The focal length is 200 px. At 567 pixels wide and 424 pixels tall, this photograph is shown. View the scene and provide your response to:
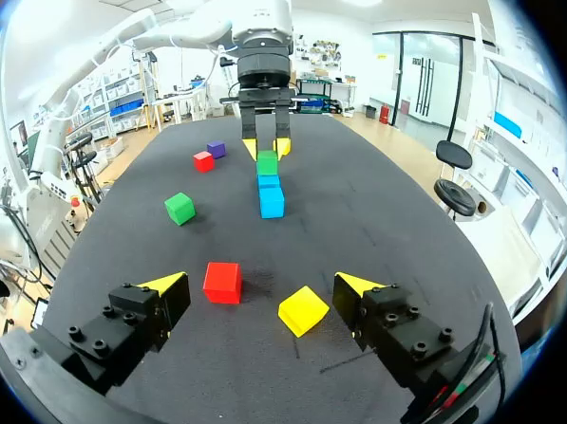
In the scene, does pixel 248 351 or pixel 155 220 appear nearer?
pixel 248 351

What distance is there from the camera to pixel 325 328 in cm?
16.2

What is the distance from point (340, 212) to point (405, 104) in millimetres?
4764

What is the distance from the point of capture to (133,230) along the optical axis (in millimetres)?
238

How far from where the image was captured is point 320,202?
0.307m

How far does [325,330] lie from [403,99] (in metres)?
4.984

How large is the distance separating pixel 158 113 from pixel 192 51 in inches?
83.03

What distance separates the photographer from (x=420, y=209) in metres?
0.306

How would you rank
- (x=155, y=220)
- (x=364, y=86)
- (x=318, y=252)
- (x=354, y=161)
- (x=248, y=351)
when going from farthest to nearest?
(x=364, y=86), (x=354, y=161), (x=155, y=220), (x=318, y=252), (x=248, y=351)

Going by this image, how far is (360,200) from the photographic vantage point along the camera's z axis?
316mm

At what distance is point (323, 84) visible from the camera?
12.036 ft

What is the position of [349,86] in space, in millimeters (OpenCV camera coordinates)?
(1649, -2959, 3926)

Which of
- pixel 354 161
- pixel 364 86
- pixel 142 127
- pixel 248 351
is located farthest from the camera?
pixel 364 86

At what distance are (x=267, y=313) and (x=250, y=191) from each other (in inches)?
8.00

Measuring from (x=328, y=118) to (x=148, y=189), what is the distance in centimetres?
68.3

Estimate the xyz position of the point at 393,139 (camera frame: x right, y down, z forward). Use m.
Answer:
(2.006, -1.268, 3.055)

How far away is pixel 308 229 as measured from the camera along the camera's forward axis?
0.263 meters

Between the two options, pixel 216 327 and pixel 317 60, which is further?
pixel 317 60

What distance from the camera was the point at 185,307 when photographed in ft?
0.299

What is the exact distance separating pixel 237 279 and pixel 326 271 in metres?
0.097

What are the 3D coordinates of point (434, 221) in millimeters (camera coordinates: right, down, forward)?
(269, 19, 282)

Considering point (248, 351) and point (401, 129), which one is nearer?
point (248, 351)

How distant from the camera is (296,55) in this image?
335.9 cm
